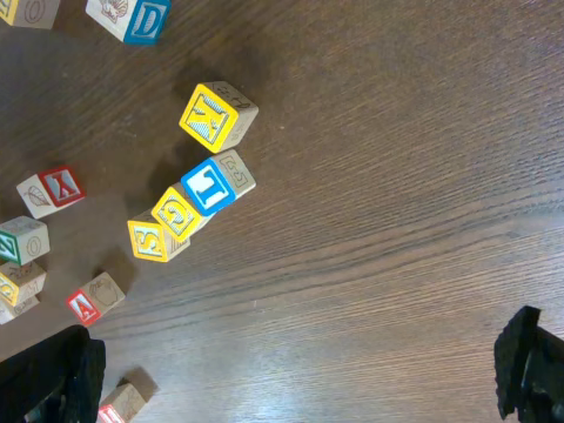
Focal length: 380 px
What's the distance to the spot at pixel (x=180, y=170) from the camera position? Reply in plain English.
The camera's distance to the spot at pixel (x=180, y=170) comes out to 28.0 cm.
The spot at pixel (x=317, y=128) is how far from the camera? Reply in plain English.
The range from the camera to the spot at pixel (x=317, y=128) is 23.4 cm.
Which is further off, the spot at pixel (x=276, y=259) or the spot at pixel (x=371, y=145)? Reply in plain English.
Looking at the spot at pixel (x=276, y=259) and the spot at pixel (x=371, y=145), the one further back is the spot at pixel (x=276, y=259).
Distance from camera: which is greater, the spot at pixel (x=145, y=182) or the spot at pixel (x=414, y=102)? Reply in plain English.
Given the spot at pixel (x=145, y=182) and the spot at pixel (x=414, y=102), the farther one from the lens is the spot at pixel (x=145, y=182).
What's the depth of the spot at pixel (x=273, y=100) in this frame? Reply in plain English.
As far as I can tell, the spot at pixel (x=273, y=100) is 23.7 cm from the camera.
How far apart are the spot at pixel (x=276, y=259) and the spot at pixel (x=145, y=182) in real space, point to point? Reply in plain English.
A straight line from the spot at pixel (x=276, y=259) to the spot at pixel (x=145, y=182) would be 11.8 cm long.
